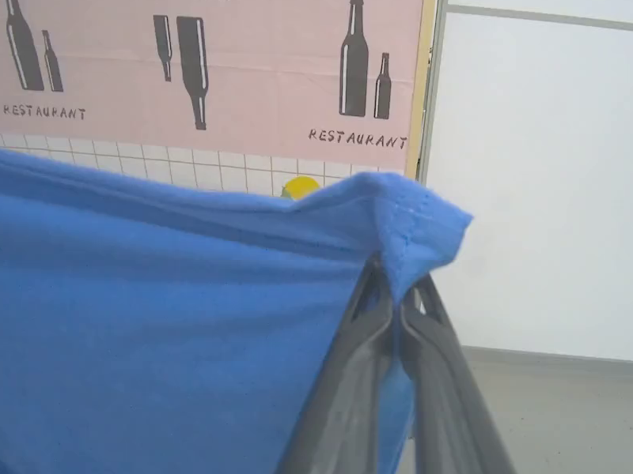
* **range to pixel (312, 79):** 0.595 meters
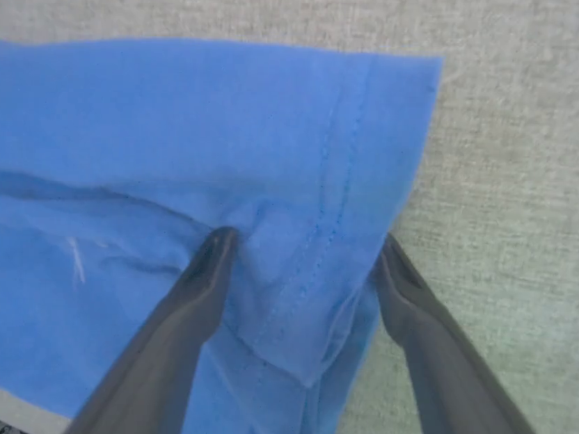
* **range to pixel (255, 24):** 0.094 meters
